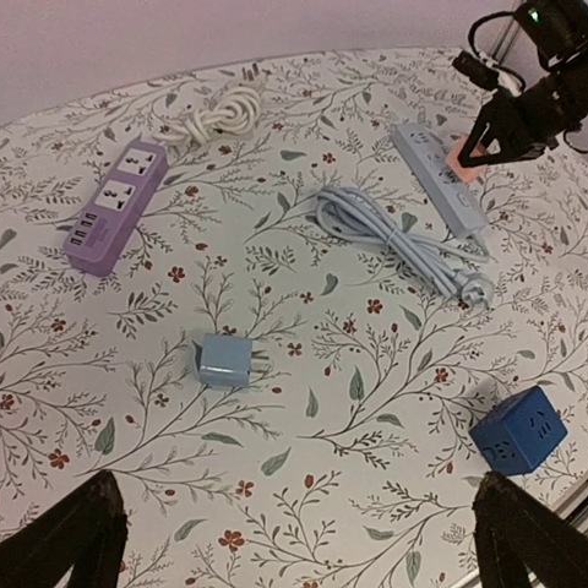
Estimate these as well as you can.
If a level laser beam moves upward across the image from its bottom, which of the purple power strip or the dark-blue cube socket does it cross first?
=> The dark-blue cube socket
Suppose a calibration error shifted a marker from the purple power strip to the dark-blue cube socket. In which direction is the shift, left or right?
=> Right
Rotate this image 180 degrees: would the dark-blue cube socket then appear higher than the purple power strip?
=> Yes
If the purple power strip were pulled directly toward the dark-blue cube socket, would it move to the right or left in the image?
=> Right
